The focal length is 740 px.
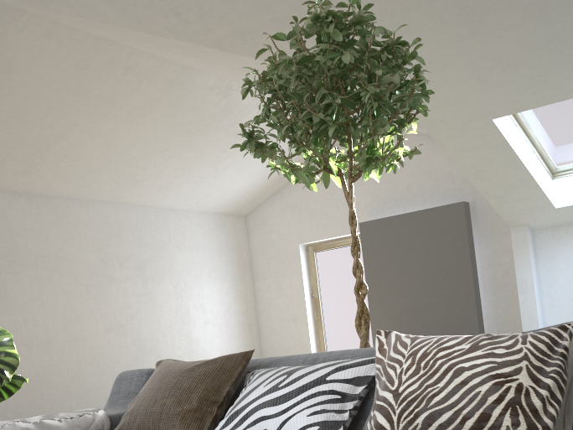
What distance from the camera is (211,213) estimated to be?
1159 centimetres

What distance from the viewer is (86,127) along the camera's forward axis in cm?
838

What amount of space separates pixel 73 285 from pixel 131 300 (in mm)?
933

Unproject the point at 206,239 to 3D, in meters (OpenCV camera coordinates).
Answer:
(-1.20, 0.38, 11.38)

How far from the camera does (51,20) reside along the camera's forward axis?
6.82 meters

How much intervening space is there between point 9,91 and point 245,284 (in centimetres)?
540

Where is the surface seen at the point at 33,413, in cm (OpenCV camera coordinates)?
(-288, 226, 843)

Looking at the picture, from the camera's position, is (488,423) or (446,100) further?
(446,100)

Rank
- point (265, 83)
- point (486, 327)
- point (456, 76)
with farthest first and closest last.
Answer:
point (486, 327)
point (456, 76)
point (265, 83)

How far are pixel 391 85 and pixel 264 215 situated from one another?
9422 mm

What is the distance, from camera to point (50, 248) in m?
9.11

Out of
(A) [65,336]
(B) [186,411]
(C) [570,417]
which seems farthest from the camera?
(A) [65,336]

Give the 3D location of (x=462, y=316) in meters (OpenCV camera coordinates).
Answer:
(2.31, 1.32, 9.58)

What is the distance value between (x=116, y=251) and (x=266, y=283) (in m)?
2.82

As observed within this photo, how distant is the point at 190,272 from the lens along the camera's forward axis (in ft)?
35.9

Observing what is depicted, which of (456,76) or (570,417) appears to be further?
(456,76)

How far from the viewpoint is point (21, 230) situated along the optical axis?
884 cm

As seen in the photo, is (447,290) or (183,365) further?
(447,290)

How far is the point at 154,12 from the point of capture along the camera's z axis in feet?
20.2

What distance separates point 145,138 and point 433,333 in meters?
4.44

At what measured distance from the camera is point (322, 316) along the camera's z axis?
11.5 meters

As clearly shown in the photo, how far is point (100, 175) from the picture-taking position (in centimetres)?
935

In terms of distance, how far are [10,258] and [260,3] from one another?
14.9 ft
